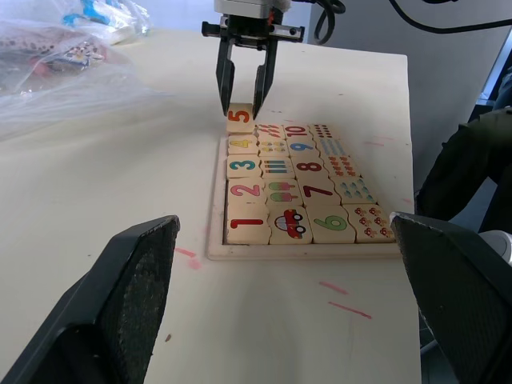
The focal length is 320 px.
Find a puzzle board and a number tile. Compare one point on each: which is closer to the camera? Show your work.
Puzzle board: at (294, 198), depth ≈ 23.5 cm
Number tile: at (248, 227), depth ≈ 20.6 cm
Compare the depths: 20.6 < 23.5
Answer: number tile
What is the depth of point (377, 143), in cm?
32.9
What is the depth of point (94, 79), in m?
0.427
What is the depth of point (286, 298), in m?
0.167
